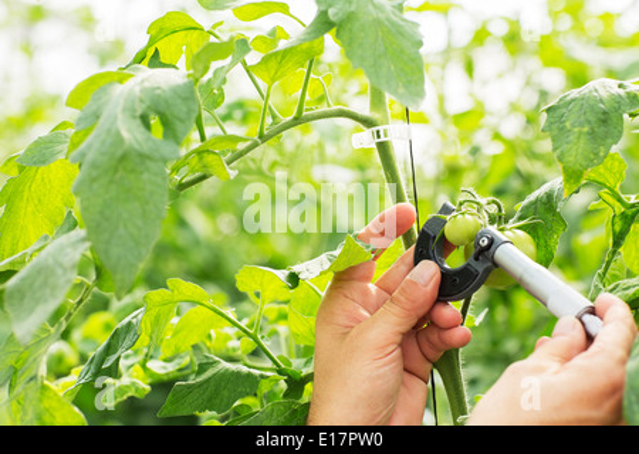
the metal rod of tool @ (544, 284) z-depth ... 33 inches.
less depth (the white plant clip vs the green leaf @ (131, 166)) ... The green leaf.
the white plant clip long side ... 2 inches.
